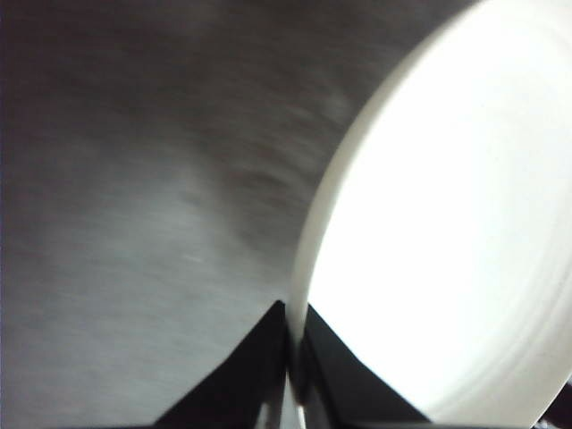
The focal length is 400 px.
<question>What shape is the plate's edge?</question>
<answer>The plate's edge is curved and rounded.</answer>
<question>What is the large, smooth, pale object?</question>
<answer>A plate</answer>
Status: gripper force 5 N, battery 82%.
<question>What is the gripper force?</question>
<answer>5 N</answer>
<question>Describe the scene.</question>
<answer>A pale, rounded plate fills much of the right side of the view, seen at a tilt. Behind it is a dark grey, mottled surface. Black gripper fingers are at the bottom, by the plate's rim.</answer>
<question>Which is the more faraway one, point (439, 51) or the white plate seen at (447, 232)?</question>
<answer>white plate seen at (447, 232)</answer>
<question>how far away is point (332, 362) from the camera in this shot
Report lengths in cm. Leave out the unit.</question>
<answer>8.5</answer>
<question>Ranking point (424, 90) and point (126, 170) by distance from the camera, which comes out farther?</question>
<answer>point (126, 170)</answer>
